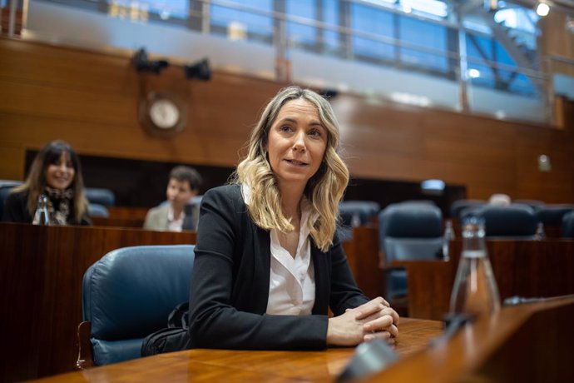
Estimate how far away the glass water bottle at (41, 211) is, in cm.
292.3
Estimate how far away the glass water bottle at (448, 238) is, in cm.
404.5
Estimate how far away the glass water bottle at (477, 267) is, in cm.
91.7
